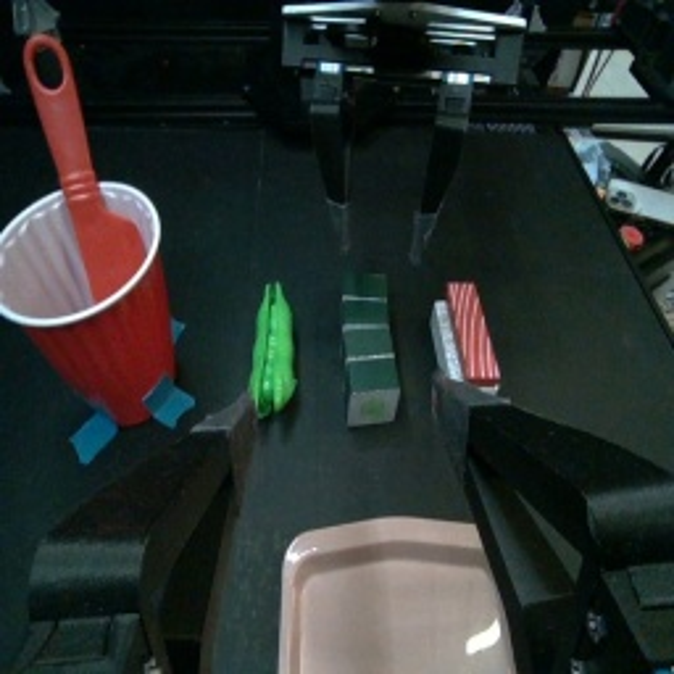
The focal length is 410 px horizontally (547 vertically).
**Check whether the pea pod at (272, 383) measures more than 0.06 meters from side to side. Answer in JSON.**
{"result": false}

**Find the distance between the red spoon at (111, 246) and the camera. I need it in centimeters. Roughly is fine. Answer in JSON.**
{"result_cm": 31}

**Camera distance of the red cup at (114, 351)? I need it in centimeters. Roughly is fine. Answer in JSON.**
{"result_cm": 27}

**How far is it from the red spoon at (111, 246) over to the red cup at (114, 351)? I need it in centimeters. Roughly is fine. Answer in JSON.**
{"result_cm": 7}

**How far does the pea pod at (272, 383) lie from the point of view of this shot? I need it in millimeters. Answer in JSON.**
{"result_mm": 335}

